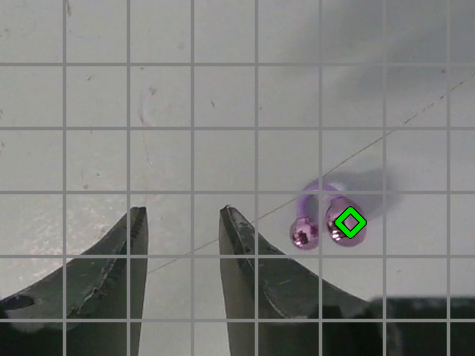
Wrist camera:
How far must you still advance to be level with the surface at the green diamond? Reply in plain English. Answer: Roughly 0.4 inches ahead of the tips.
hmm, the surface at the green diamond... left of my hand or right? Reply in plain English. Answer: Right, that's it.
